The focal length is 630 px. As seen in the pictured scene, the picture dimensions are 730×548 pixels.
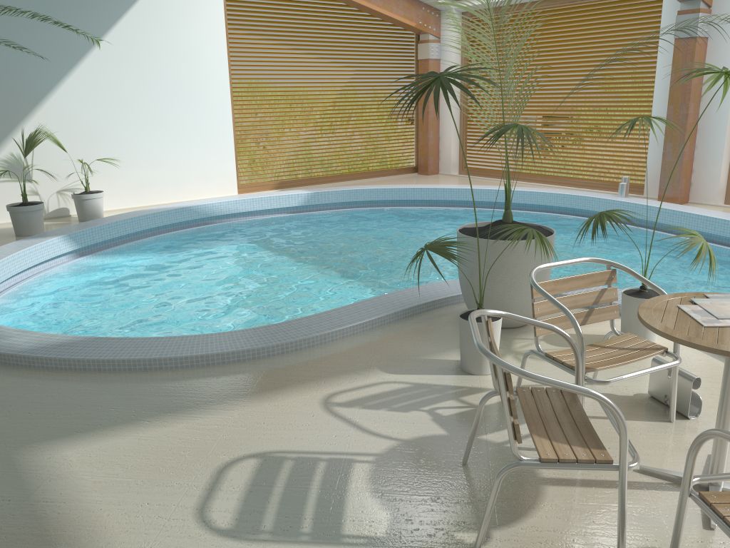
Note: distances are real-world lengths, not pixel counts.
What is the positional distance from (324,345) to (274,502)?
1.64 metres

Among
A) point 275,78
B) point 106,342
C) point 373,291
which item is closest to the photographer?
point 106,342

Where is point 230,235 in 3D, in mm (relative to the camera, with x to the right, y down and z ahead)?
(-1839, -522, 8650)

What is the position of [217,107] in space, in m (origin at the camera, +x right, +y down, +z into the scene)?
(-2.31, -2.60, 9.89)

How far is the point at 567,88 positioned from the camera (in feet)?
34.8

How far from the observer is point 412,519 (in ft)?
7.88

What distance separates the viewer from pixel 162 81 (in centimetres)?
929

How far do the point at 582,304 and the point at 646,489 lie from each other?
942mm

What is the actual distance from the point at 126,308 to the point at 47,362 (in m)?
1.94

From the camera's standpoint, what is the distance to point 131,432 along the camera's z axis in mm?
3069

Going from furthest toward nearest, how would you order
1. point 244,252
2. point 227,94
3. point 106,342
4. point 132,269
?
point 227,94 → point 244,252 → point 132,269 → point 106,342

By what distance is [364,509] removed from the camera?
2462mm

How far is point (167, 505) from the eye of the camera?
2.51 metres

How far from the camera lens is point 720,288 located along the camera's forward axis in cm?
593

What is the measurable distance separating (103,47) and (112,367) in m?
6.51

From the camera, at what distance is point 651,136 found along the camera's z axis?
30.1 ft

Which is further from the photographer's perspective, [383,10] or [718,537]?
[383,10]

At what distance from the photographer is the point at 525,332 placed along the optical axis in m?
4.25

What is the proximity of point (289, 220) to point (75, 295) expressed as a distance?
13.1ft

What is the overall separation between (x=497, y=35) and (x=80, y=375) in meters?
10.1

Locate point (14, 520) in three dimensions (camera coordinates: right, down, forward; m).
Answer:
(-1.35, 0.95, 2.44)

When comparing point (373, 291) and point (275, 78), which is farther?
point (275, 78)
